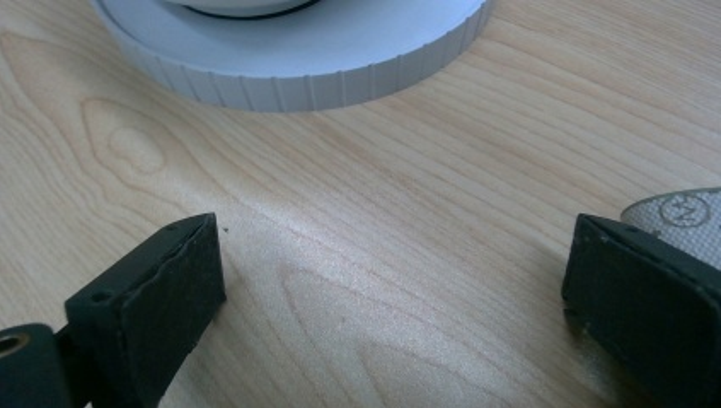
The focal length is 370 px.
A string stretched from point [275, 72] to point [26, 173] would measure 8 cm.
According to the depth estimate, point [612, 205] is 11 cm from the camera.
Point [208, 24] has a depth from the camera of 13 cm.
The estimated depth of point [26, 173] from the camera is 11 cm.
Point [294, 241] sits 10 cm from the camera.
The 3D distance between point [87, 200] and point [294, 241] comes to 6 cm.
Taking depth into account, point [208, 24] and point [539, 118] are 12 cm apart.
